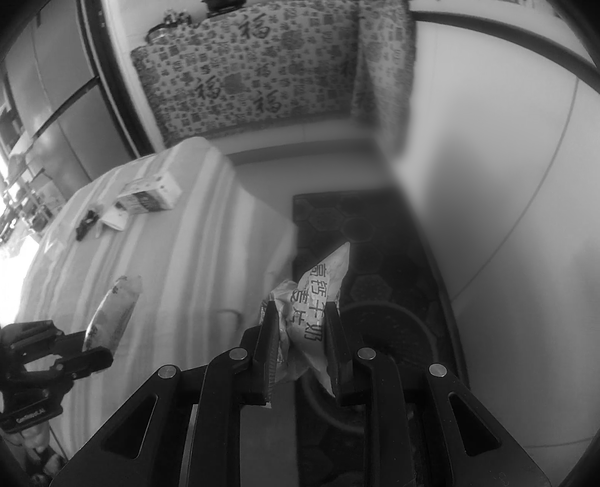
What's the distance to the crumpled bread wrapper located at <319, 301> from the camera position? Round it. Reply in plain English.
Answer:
It's 10 cm away.
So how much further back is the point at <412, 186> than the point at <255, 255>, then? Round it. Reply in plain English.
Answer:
Roughly 43 cm.
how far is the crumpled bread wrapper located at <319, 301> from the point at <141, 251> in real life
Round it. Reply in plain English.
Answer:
Estimated: 28 cm.
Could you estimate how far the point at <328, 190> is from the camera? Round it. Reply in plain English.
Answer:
Roughly 99 cm from the viewpoint.
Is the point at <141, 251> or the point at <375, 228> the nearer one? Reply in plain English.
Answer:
I'd say the point at <141, 251>.
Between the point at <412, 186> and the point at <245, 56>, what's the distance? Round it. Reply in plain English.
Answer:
roughly 81 cm
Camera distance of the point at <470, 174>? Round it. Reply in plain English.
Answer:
41 cm.
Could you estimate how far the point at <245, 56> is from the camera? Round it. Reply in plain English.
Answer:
Close to 70 cm.
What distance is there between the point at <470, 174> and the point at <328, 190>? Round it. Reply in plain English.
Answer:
64 cm
